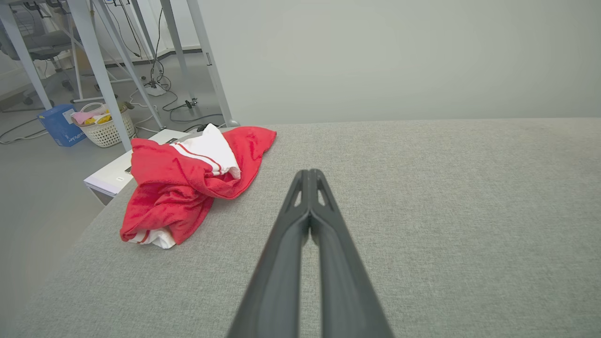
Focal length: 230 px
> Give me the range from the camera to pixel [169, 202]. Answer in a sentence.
It's 0.249 m away.
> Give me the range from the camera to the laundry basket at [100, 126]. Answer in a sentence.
It's 1.080 m away.
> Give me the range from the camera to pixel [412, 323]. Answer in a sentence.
It's 0.181 m away.
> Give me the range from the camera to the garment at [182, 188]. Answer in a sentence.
It's 0.250 m away.
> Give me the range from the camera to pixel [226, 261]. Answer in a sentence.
It's 0.236 m away.
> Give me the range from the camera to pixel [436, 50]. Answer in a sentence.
It's 0.532 m away.
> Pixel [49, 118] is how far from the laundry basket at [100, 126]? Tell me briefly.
Estimated: 0.304 m.
